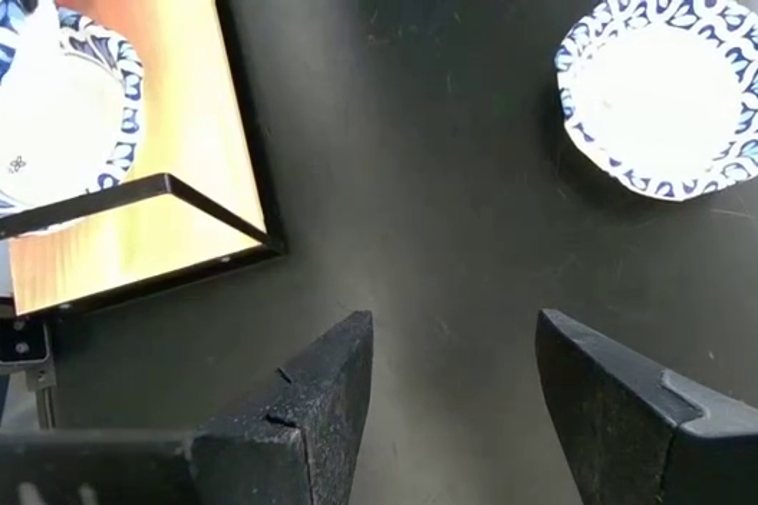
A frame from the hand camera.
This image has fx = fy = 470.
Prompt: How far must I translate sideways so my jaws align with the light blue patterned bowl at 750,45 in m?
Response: right 0.256

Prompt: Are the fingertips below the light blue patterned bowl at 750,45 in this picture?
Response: yes

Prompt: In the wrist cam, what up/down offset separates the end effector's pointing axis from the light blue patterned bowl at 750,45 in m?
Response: up 0.085

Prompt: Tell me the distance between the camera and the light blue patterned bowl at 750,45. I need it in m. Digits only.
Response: 0.376

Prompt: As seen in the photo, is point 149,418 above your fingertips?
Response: no

